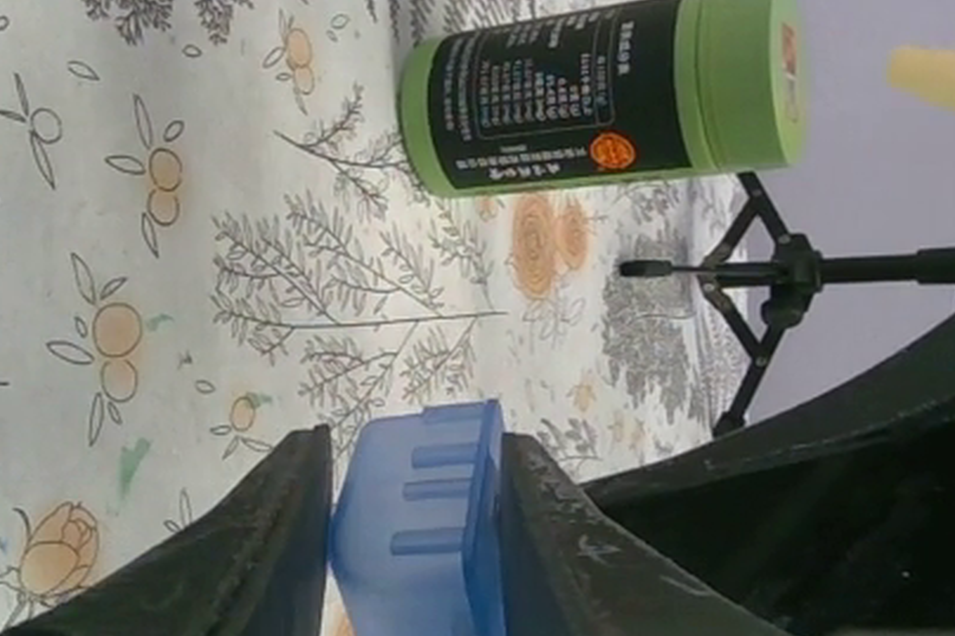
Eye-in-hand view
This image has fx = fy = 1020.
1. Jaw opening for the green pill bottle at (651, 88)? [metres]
Approx. 0.046 m.
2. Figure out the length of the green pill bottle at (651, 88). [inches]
Approx. 4.4 in.
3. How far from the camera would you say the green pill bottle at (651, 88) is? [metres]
Approx. 0.263 m.
